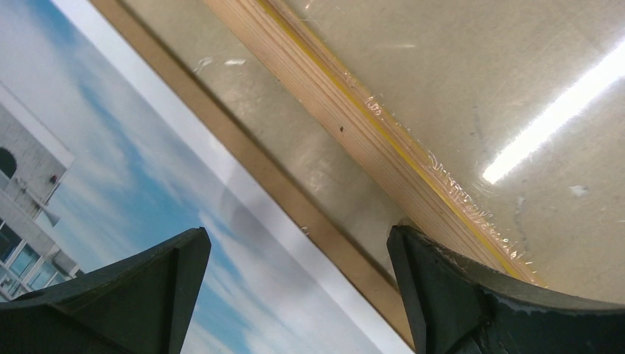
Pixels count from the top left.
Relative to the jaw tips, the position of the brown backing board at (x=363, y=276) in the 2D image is lower.
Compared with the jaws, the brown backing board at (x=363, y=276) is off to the right.
